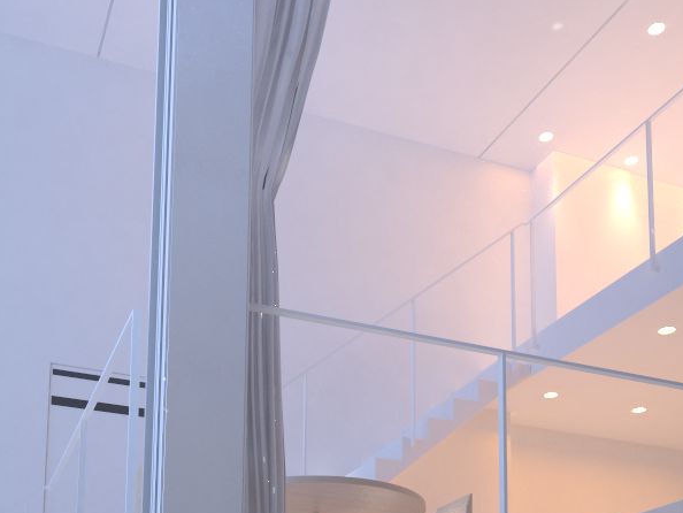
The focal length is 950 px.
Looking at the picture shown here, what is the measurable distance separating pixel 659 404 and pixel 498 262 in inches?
37.9

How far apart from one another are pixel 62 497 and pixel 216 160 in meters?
1.91

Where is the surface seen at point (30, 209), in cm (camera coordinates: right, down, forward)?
(-117, -17, 382)

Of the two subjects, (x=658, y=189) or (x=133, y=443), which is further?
(x=658, y=189)

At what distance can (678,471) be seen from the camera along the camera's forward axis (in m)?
4.76

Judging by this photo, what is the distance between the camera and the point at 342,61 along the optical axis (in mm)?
4291

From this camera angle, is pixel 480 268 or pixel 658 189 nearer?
pixel 480 268

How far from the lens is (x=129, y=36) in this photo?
13.6 ft

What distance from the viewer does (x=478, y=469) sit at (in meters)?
4.14

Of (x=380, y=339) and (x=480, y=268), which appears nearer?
(x=380, y=339)

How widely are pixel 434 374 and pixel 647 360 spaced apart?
87 cm

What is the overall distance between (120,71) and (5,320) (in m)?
1.16

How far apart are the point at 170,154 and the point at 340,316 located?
2.35 m

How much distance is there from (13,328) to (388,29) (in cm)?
180

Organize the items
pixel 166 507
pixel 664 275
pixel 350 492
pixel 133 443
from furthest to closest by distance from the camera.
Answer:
pixel 664 275, pixel 350 492, pixel 133 443, pixel 166 507

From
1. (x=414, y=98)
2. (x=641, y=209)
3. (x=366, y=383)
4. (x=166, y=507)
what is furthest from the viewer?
(x=641, y=209)

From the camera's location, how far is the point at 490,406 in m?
4.27

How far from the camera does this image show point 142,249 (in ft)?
12.9

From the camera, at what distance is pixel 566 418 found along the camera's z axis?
441cm

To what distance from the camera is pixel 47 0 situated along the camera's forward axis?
3982 millimetres

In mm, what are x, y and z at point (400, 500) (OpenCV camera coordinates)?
(166, 616, 2502)

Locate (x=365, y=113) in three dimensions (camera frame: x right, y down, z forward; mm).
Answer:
(90, -551, 4564)

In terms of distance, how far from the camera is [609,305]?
3649mm
